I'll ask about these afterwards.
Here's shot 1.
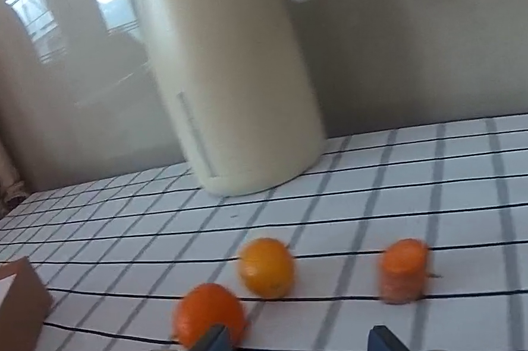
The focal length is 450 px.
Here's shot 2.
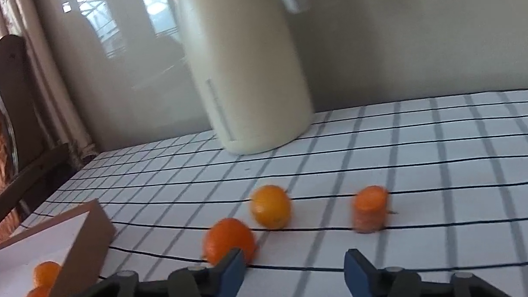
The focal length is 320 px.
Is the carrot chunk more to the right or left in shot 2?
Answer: Right
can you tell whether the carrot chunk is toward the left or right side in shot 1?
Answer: Right
